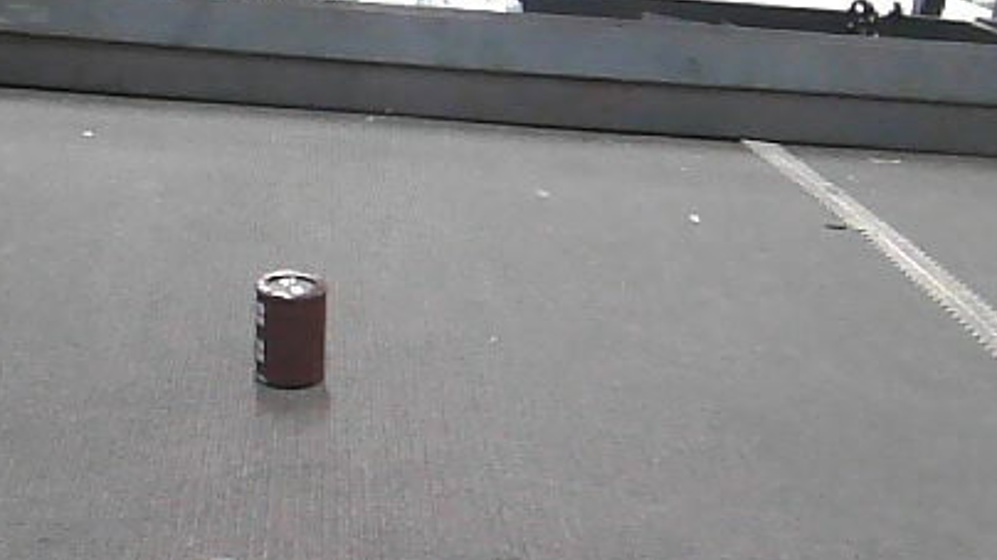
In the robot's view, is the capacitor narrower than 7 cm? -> yes
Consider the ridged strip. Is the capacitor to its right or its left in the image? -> left
